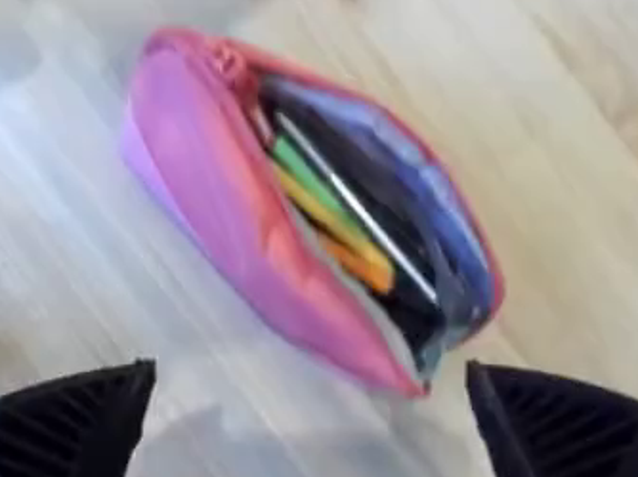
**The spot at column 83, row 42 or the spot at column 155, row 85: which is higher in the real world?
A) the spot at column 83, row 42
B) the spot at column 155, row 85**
B

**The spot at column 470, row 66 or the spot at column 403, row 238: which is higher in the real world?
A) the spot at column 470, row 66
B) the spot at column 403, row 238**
B

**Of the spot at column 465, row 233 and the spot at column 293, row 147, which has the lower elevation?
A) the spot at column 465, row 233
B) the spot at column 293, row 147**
B

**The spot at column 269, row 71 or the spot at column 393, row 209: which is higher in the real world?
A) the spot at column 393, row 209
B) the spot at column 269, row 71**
B

